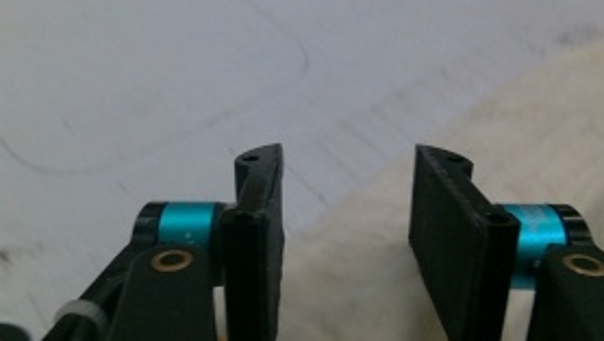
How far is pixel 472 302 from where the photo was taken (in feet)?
0.256

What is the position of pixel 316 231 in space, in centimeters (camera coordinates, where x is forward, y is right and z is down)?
(16.6, 0.5, 2.1)

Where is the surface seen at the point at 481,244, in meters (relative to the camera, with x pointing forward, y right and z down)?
(0.075, 0.028, 0.012)

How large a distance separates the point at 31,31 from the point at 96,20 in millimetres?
30

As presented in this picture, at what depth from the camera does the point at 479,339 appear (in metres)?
0.080

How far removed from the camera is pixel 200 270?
6.6 cm

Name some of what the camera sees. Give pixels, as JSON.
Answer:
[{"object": "towel", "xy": [518, 144]}]

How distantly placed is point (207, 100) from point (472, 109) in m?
0.129

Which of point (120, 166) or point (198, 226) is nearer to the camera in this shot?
point (198, 226)

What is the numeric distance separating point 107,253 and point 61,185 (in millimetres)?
33

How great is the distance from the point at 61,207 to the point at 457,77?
0.205m

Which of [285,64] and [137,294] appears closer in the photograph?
[137,294]

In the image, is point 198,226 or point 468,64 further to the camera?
point 468,64

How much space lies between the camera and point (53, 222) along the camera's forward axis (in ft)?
0.515

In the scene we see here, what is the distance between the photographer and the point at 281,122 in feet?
0.687

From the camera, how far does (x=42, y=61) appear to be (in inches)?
8.08

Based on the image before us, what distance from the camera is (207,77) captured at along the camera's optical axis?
220mm

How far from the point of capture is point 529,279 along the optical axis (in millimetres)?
78
